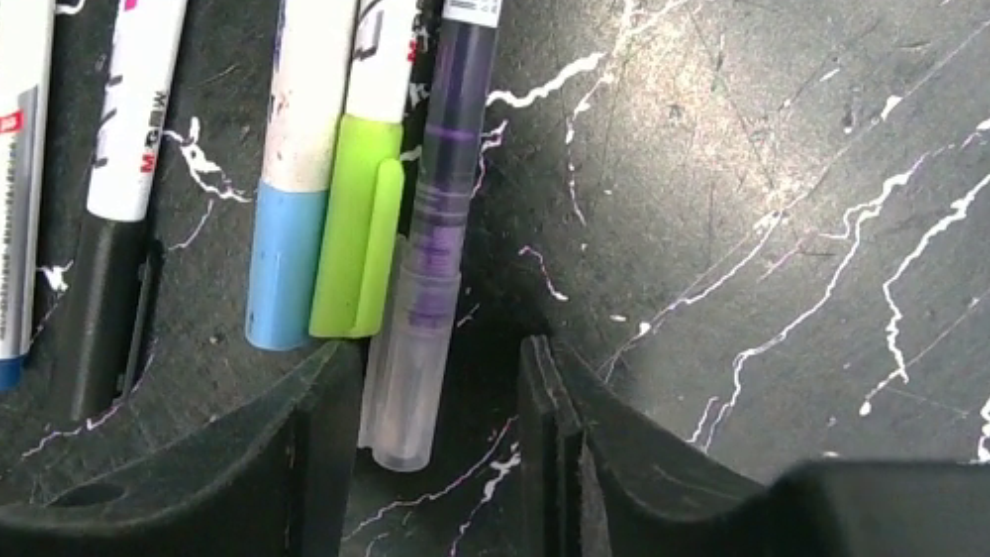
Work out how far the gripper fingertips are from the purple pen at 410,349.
Roughly 0.3 inches.

